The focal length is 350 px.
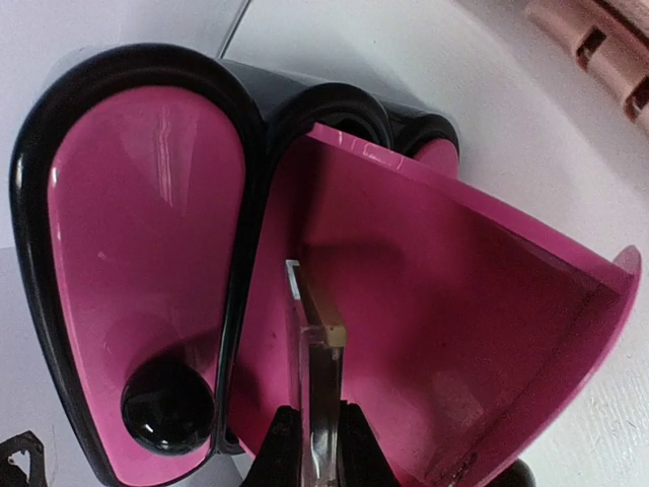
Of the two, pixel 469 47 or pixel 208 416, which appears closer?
pixel 208 416

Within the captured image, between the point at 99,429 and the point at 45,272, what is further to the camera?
the point at 99,429

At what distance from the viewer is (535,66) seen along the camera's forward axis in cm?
13.0

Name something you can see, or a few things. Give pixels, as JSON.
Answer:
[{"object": "clear plate", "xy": [319, 355]}]

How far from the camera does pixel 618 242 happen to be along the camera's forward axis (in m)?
0.11

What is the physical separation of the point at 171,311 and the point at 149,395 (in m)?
0.03

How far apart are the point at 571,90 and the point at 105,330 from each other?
199 mm

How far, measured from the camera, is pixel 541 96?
13.1 cm

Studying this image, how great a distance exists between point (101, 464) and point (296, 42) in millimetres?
301

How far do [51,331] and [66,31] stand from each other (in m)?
0.37

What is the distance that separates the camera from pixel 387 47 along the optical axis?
0.629 ft

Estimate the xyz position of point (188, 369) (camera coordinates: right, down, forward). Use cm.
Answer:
(-3.9, 3.7, 9.5)

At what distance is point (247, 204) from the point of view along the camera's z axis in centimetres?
9.3

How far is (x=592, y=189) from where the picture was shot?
0.395ft

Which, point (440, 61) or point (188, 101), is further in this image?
point (440, 61)

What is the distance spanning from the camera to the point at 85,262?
0.221ft

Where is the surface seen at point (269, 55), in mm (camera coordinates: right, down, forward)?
(-43, -170, 281)

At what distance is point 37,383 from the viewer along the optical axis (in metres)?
0.38
